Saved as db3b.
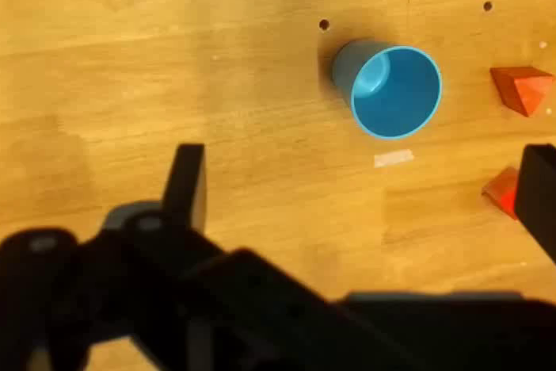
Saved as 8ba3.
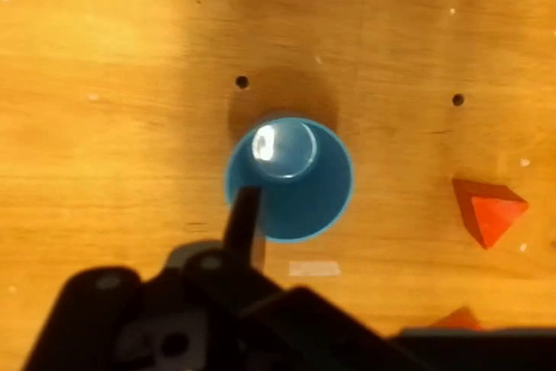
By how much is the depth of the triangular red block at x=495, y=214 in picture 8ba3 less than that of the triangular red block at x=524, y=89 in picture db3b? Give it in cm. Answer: 10.9
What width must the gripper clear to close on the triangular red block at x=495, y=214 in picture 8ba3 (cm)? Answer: 5.5
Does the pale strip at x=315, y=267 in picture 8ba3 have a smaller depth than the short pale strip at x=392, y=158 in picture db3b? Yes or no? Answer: Yes.
